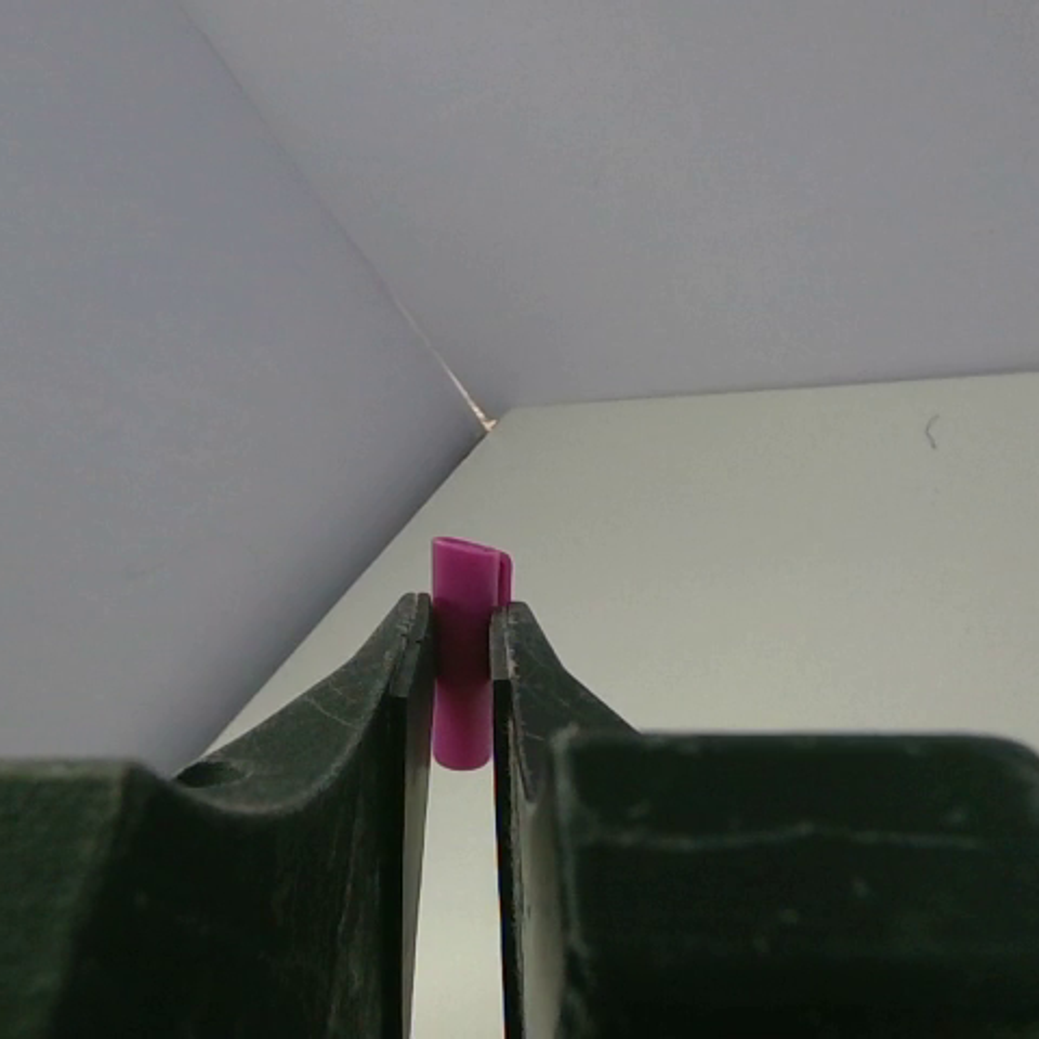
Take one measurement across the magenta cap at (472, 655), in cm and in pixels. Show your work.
True size ≈ 4.1 cm
Opposite edges: (472, 544), (472, 769)
Size in pixels = 769 - 544 = 225 px
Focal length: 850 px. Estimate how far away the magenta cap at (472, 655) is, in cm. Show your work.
Distance from the camera = focal length * true size / size in pixels = 850 * 4.1 / 225 = 15.5 cm
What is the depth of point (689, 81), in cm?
53.1
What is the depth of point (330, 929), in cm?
6.1
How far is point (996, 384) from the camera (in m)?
0.55
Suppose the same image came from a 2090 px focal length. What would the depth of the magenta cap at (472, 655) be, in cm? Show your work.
Distance from the camera = focal length * true size / size in pixels = 2090 * 4.1 / 225 = 38.1 cm
